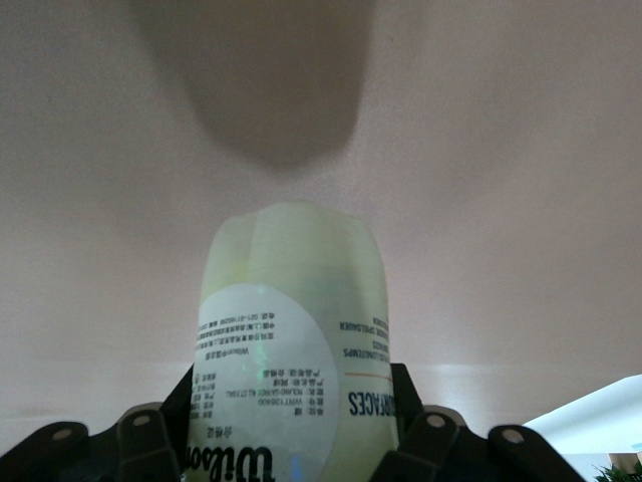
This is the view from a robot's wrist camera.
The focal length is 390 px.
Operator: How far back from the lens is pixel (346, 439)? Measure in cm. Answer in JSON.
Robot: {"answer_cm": 10.8}
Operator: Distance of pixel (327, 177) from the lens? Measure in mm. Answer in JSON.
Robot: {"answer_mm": 203}
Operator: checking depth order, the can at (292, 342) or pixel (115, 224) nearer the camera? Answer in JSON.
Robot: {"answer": "can at (292, 342)"}
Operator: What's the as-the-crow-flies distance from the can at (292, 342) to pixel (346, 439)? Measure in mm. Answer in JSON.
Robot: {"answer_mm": 31}
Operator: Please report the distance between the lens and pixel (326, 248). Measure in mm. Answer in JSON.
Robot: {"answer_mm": 131}
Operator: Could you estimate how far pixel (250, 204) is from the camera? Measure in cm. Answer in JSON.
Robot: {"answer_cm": 21.8}
